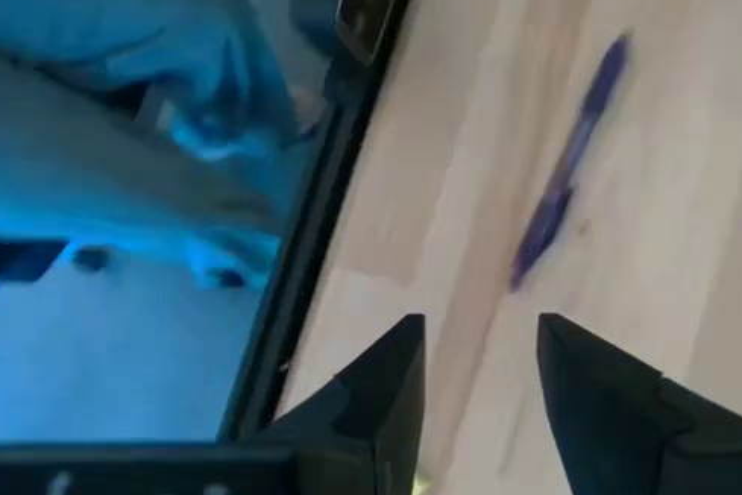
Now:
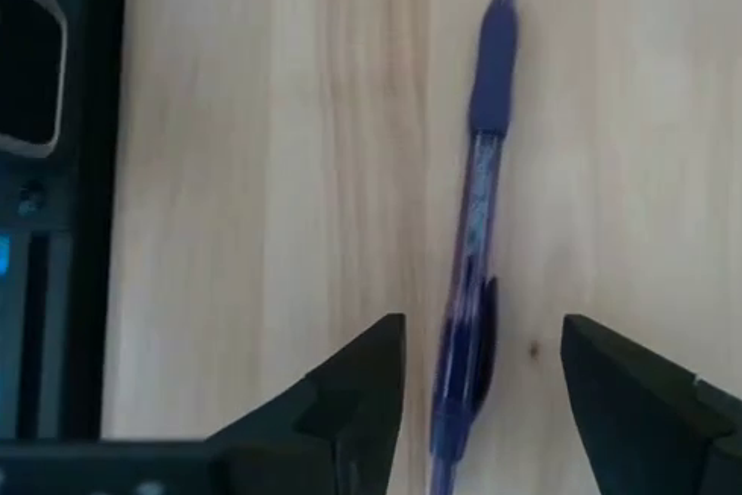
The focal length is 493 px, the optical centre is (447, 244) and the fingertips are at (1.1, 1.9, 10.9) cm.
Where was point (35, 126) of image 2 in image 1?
[369, 46]
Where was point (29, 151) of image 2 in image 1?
[363, 59]
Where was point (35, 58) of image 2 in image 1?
[380, 11]
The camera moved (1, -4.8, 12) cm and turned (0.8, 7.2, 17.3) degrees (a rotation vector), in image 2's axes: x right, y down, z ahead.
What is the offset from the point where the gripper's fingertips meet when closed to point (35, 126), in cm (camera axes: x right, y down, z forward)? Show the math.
Match in image 1: (369, 46)
Lens distortion: small
Corrected for the turn = (369, 46) rotated by (-0.8, -7.2, -17.3) degrees = (248, 89)
Parallax in x = 248 − 35 = 213 px
Pixels from centre = 248 − 447 = -199 px
Depth = (focal length × move right − pixels from centre × move ahead) ÷ parallax = (493 × 1 − (-199) × 12) ÷ 213 = (493 − (-2388)) ÷ 213 = 2881 ÷ 213 = 13.5 cm
Right of the camera ≈ -11.5 cm
Down from the camera ≈ -3.3 cm
Offset = (right, down, depth) − fingertips = (-11.5, -3.3, 13.5) − (1.1, 1.9, 10.9) = (-12.6, -5.2, 2.6) cm
Between the fingers? no
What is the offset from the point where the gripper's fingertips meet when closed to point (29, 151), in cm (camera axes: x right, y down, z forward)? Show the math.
Match in image 1: (363, 59)
Lens distortion: small
Corrected for the turn = (363, 59) rotated by (-0.8, -7.2, -17.3) degrees = (246, 104)
Parallax in x = 246 − 29 = 217 px
Pixels from centre = 246 − 447 = -201 px
Depth = (focal length × move right − pixels from centre × move ahead) ÷ parallax = (493 × 1 − (-201) × 12) ÷ 217 = (493 − (-2412)) ÷ 217 = 2905 ÷ 217 = 13.4 cm
Right of the camera ≈ -11.6 cm
Down from the camera ≈ -2.6 cm
Offset = (right, down, depth) − fingertips = (-11.6, -2.6, 13.4) − (1.1, 1.9, 10.9) = (-12.7, -4.5, 2.5) cm
Between the fingers? no
